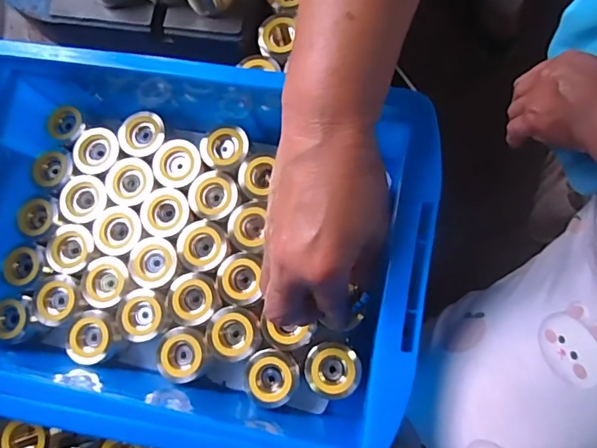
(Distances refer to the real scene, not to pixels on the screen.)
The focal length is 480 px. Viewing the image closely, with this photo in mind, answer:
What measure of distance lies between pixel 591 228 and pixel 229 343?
0.304m

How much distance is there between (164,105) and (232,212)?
0.112 m

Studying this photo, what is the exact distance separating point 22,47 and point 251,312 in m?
0.261

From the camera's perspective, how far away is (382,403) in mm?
277

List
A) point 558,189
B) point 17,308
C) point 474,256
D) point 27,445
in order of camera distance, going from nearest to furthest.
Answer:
point 27,445 → point 17,308 → point 558,189 → point 474,256

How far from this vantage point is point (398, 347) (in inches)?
11.17

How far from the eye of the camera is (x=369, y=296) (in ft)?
1.085

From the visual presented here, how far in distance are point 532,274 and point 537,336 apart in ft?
0.251

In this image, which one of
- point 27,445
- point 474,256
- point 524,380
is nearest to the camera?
point 524,380

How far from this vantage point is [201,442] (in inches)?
11.17

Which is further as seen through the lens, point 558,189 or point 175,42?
point 558,189

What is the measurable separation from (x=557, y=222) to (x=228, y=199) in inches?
19.20

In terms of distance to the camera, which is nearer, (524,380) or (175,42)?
(524,380)

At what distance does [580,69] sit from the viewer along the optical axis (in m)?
0.376

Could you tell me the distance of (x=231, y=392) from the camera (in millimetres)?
378

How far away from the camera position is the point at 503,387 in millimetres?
284

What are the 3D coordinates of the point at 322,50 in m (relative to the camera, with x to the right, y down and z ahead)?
(0.013, -0.090, 0.248)

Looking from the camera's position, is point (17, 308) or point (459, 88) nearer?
point (17, 308)

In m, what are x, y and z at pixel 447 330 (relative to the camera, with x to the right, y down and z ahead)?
(0.109, 0.078, 0.349)

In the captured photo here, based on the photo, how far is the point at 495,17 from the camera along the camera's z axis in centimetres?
74.7

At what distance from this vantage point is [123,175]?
398mm

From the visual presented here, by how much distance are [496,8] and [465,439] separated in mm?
675

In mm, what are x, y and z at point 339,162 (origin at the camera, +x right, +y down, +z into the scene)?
(22, -33, 256)
